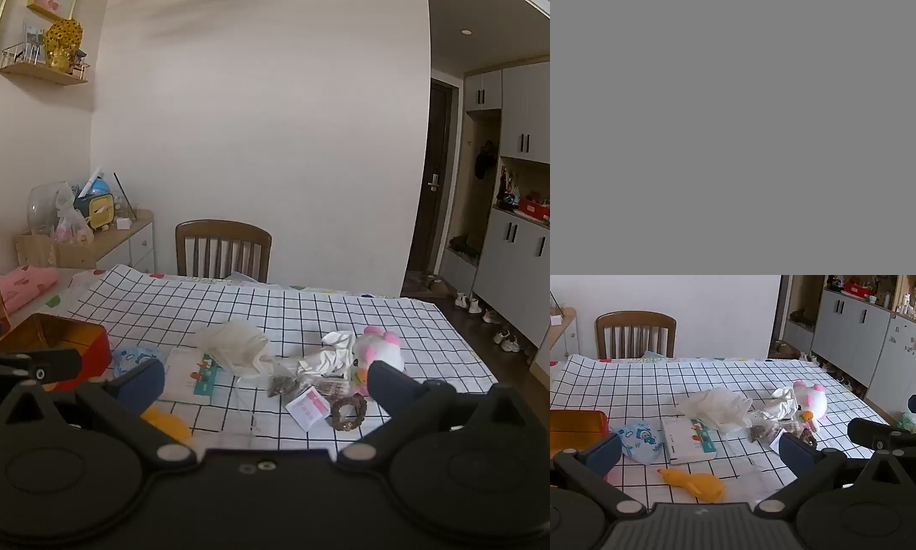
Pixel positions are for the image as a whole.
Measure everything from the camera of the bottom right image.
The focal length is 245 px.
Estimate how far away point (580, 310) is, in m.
1.243
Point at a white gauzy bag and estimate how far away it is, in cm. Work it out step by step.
Pixel: (720, 408)
Endpoints: (692, 395), (752, 424)
Size in the image = √((752 − 692)² + (424 − 395)²) = 67 px
Actual size ≈ 13.8 cm
Distance from the camera = focal length × actual size ÷ size in the image = 245 × 13.8 ÷ 67 = 50.5 cm
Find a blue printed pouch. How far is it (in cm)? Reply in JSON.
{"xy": [641, 439], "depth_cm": 44.6}
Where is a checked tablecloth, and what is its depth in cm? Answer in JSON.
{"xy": [655, 381], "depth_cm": 67.1}
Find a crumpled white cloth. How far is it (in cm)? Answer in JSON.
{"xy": [783, 404], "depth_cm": 50.8}
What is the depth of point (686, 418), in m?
0.508
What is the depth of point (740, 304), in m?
1.507
